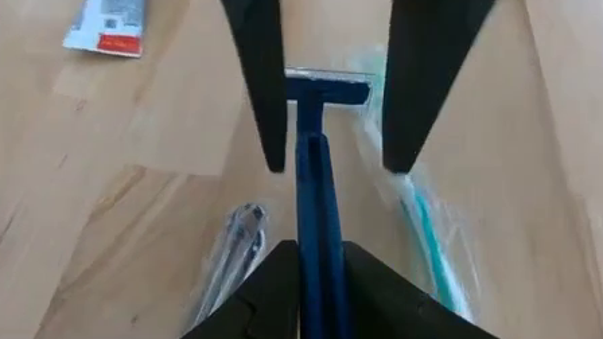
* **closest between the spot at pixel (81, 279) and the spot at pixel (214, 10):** spot at pixel (81, 279)
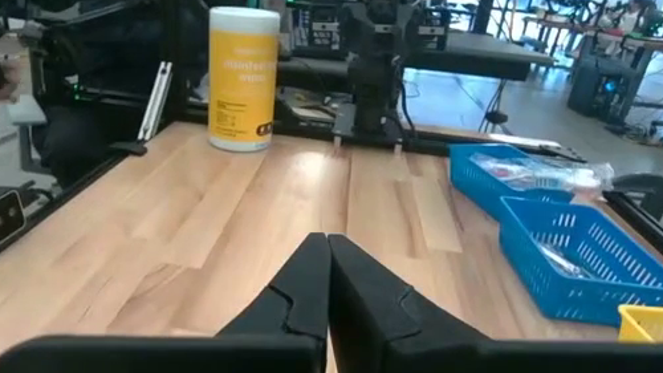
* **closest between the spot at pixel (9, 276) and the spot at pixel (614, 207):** spot at pixel (9, 276)
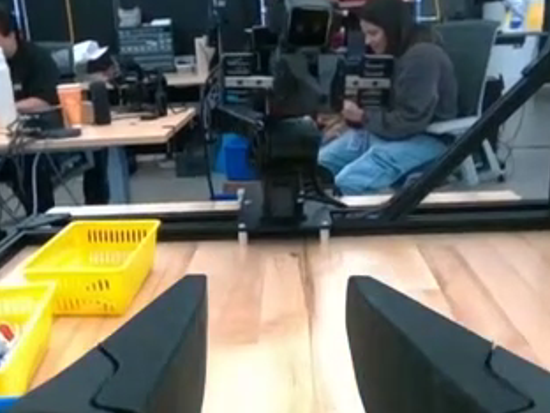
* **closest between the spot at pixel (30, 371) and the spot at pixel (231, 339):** spot at pixel (30, 371)
